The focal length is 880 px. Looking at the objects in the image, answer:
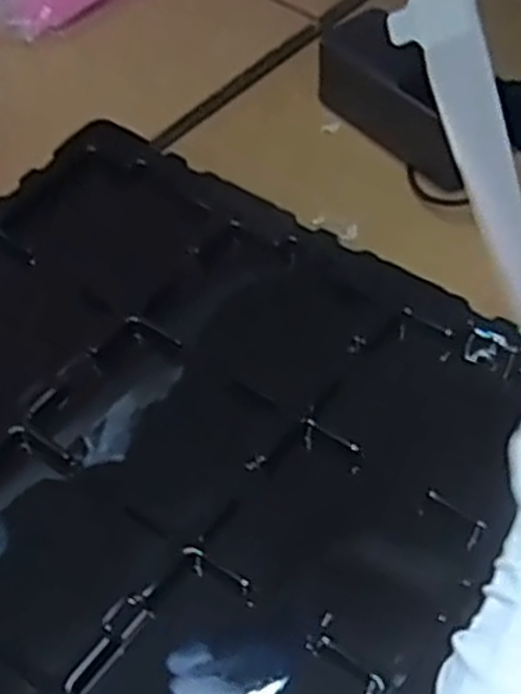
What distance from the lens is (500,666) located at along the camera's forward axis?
250 mm

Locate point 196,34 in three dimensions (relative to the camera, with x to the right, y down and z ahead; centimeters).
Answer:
(-5.3, -24.5, 72.6)

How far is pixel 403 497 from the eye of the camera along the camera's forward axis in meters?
0.487

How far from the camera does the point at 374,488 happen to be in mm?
490

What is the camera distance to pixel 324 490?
49.1cm

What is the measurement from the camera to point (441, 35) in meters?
0.290

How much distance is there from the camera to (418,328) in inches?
17.87

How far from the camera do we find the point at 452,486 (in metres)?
0.481

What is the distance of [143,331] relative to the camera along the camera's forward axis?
0.455m

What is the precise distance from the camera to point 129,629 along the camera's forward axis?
0.361m

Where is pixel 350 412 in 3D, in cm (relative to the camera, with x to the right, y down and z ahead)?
(4.9, 3.7, 48.8)

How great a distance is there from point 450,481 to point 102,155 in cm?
27.3

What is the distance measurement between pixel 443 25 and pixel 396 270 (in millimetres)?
187

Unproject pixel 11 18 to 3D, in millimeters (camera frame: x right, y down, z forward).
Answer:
(-181, -234, 651)
